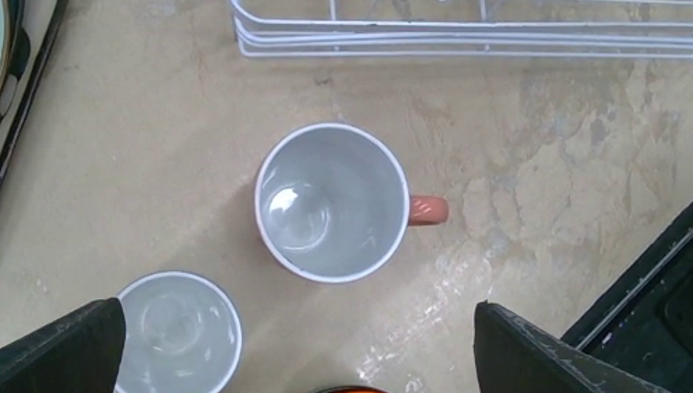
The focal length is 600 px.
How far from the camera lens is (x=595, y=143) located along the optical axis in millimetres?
476

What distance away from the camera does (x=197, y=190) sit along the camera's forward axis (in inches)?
15.30

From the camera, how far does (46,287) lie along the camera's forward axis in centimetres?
35.8

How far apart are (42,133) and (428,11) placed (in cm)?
27.8

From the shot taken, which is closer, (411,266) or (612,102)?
(411,266)

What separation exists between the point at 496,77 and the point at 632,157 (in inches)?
5.13

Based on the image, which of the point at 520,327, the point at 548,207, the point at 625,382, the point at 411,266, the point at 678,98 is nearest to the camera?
the point at 625,382

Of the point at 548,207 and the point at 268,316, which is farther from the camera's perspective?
the point at 548,207

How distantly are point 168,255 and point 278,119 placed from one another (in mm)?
116

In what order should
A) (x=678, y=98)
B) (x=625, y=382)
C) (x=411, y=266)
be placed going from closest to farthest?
(x=625, y=382) → (x=411, y=266) → (x=678, y=98)

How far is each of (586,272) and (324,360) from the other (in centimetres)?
21.2

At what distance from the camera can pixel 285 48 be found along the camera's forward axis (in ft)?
1.361

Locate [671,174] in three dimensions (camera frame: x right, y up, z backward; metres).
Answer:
(0.261, 0.018, -0.492)

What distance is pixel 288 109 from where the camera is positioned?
41.2cm

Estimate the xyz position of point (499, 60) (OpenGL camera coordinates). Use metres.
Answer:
(0.115, 0.102, -0.460)

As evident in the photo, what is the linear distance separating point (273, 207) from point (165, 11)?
0.147 m

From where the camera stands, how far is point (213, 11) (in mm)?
404

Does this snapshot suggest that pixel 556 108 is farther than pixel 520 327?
Yes

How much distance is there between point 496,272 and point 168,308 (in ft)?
0.785

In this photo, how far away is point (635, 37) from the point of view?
0.493 meters

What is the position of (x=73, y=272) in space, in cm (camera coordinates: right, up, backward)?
(-16.8, -4.6, -36.3)

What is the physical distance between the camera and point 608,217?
47.2 centimetres

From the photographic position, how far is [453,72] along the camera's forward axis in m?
0.448
